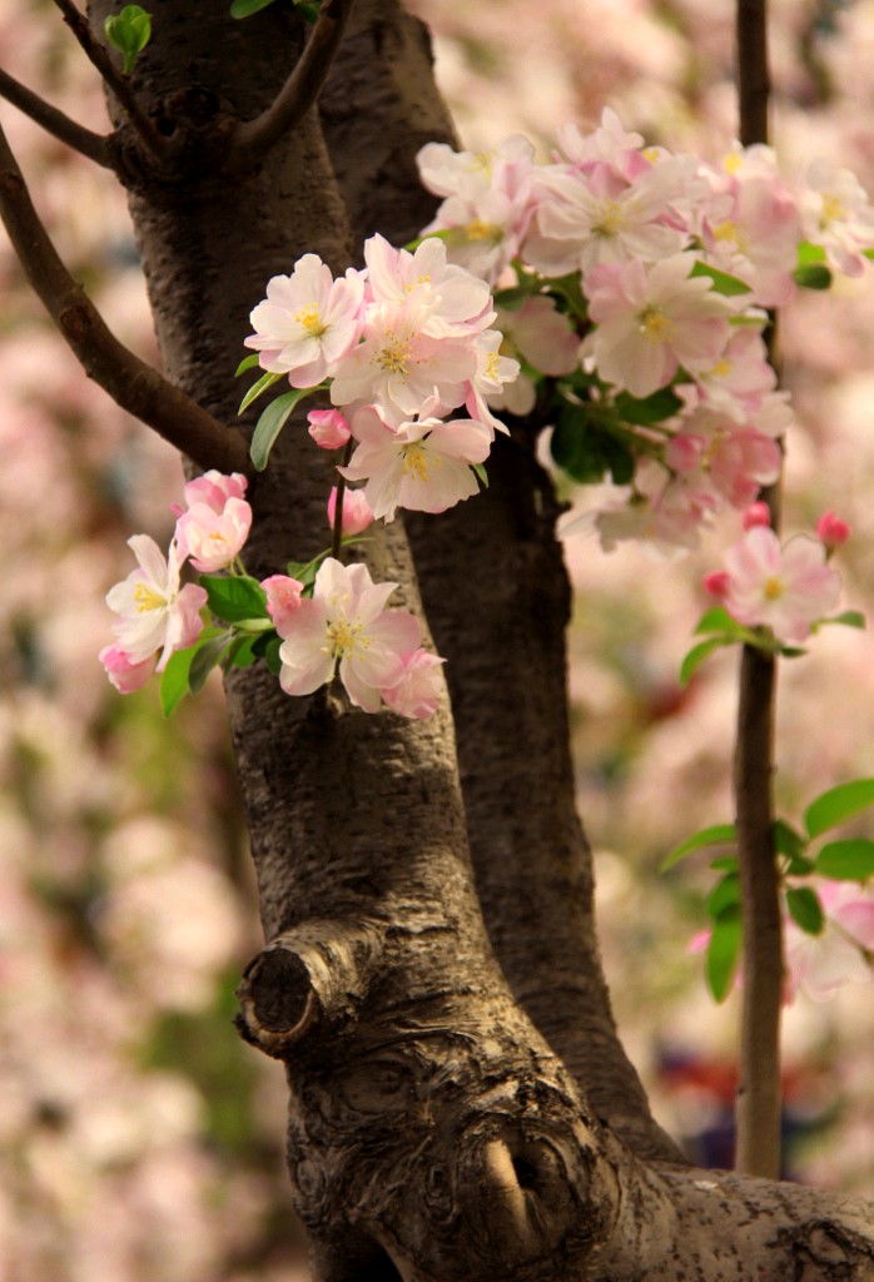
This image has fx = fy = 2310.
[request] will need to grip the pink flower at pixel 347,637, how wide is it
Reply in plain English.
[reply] The width of the pink flower at pixel 347,637 is 3.8 cm.
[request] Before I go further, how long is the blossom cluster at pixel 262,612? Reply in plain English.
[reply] The physical length of the blossom cluster at pixel 262,612 comes to roughly 9.6 cm.
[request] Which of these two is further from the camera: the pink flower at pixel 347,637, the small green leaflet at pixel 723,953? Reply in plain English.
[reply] Of the pink flower at pixel 347,637 and the small green leaflet at pixel 723,953, the more remote from the camera is the small green leaflet.
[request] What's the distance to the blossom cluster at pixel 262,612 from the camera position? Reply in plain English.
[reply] The distance from the camera to the blossom cluster at pixel 262,612 is 67.0 cm.
